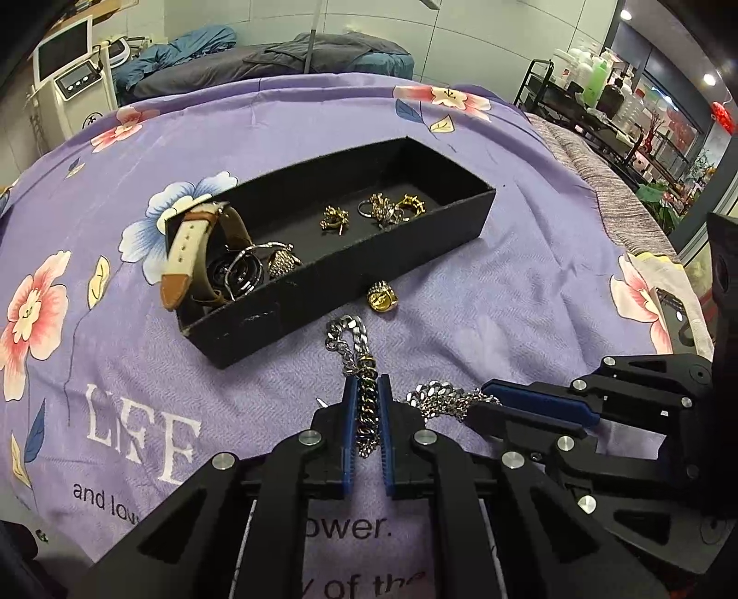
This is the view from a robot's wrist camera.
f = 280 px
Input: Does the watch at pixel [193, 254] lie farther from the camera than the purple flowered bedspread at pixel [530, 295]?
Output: No
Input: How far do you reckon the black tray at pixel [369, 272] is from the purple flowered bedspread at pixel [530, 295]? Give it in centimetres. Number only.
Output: 10.6
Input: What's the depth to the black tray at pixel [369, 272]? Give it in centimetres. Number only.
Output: 14.8
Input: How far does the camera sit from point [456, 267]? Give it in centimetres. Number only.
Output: 17.6
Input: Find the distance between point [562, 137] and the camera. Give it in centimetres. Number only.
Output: 35.0
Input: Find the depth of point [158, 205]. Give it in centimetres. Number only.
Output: 20.4
